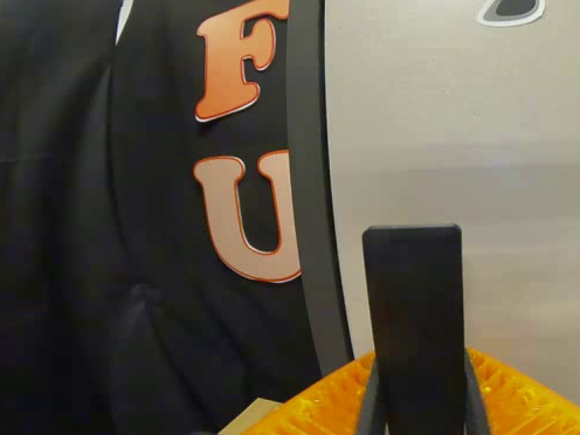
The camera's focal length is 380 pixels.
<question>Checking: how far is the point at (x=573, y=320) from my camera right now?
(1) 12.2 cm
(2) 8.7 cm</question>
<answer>1</answer>
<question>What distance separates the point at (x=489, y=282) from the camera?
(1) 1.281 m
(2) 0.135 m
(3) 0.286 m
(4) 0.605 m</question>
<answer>2</answer>
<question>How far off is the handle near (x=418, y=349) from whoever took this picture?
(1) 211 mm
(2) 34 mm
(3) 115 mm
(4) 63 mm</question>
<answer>3</answer>
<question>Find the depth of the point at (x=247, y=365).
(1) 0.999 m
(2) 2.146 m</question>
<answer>1</answer>
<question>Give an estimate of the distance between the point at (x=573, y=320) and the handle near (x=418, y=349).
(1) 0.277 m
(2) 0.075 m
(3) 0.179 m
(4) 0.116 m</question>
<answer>2</answer>
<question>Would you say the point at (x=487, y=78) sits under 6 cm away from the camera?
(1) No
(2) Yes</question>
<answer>1</answer>
